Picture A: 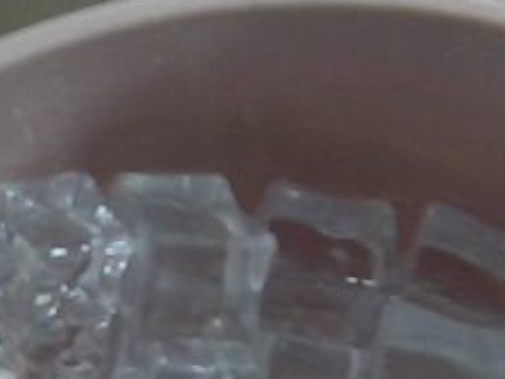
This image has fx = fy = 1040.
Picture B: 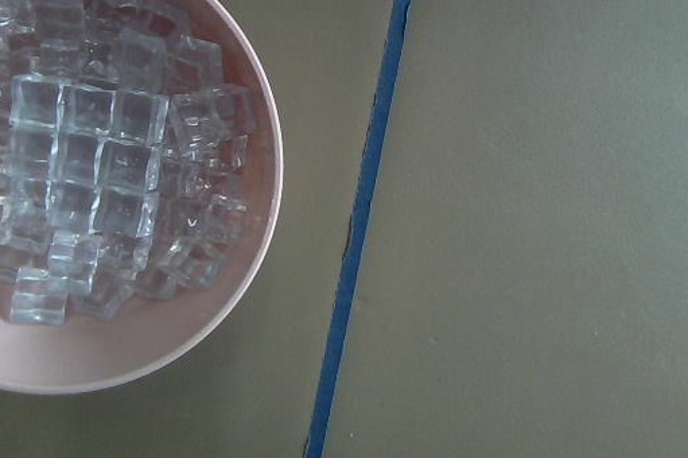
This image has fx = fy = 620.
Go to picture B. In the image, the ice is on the left.
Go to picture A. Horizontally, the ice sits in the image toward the right.
